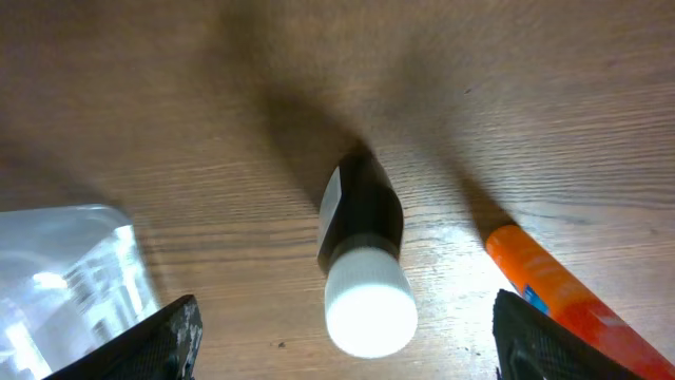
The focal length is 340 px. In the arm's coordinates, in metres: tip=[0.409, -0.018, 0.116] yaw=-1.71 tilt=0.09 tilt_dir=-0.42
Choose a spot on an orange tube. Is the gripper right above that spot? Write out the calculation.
Orange tube: pixel (546, 285)
Going straight down, the gripper lands at: (332, 278)
Error right in the image ≈ 0.109 m
Error up in the image ≈ -0.040 m
Image right, in the arm's axes = (cos(yaw), sin(yaw)) = (cos(-1.71), sin(-1.71)) = (-0.139, -0.990)
Image up, in the arm's axes = (-sin(yaw), cos(yaw)) = (0.990, -0.139)
Move = error right × image right + error up × image up = 0.109 × (-0.139, -0.990) + (-0.040) × (0.990, -0.139) = (-0.055, -0.102) m
New position = tip + move = (0.409, -0.018) + (-0.055, -0.102) = (0.354, -0.120) m
Distance to move = √((-0.055)² + (-0.102)²) = 0.116 m
Lined up (within 0.02 m)? 0.116 ≥ 0.02, so no
